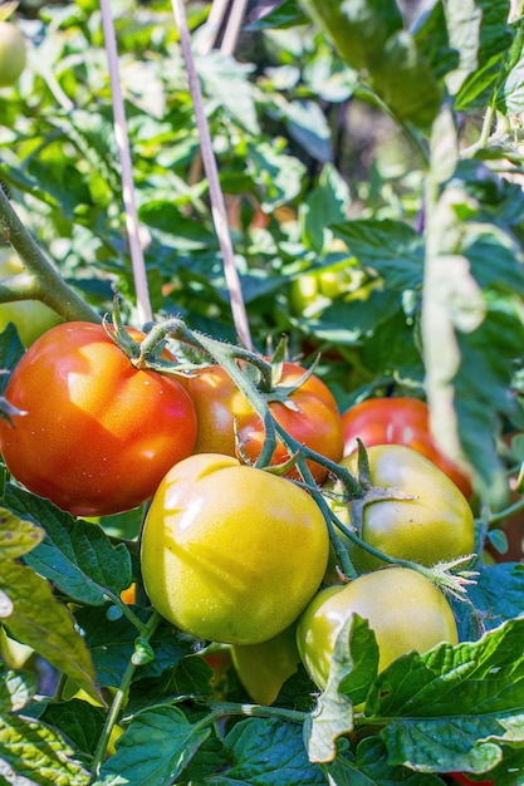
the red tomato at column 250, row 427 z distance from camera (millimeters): 526
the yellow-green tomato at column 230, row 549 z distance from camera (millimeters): 449
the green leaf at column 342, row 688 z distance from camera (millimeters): 446
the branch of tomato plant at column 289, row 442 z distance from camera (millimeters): 493
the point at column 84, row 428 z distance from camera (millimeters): 487
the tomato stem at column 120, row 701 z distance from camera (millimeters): 463
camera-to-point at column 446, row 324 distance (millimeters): 347
